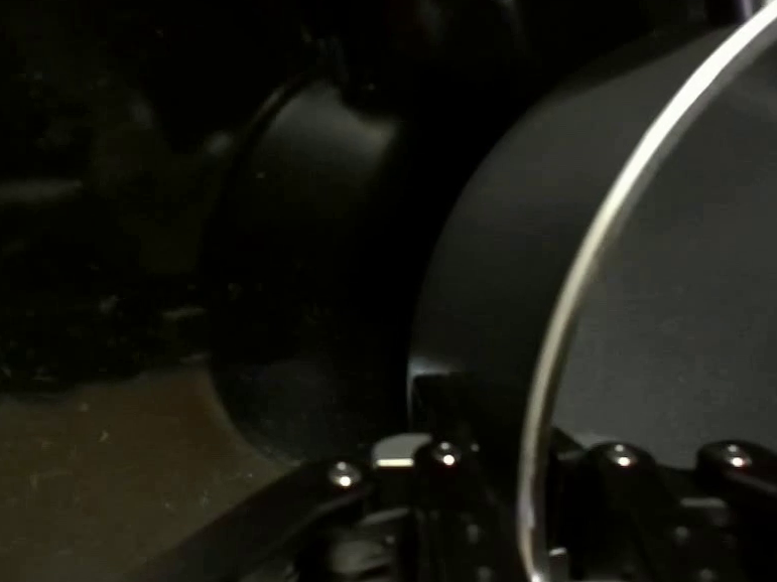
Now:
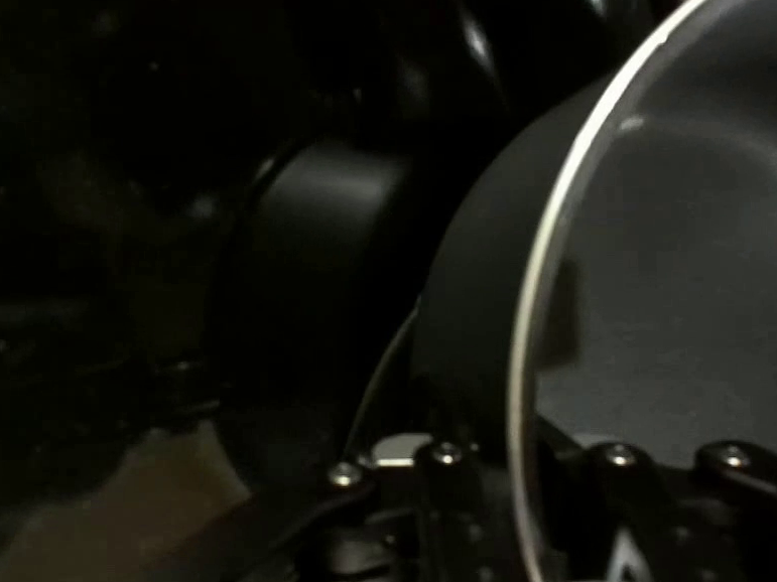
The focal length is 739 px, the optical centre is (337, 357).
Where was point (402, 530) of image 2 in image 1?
on the gripper
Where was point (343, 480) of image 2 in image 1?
on the gripper
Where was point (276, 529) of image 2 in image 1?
on the gripper
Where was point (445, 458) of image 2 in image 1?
on the gripper
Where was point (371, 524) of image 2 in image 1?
on the gripper
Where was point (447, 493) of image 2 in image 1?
on the gripper
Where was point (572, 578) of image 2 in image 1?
on the gripper
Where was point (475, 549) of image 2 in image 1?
on the gripper
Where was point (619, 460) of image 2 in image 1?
on the gripper
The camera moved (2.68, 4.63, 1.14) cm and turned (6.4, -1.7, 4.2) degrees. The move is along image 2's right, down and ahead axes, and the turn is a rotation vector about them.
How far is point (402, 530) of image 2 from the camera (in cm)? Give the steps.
Match in image 1: it moves with the camera, so can't triangulate
Depth ~ 12.3 cm
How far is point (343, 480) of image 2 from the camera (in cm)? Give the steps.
Match in image 1: it moves with the camera, so can't triangulate
Depth ~ 11.9 cm
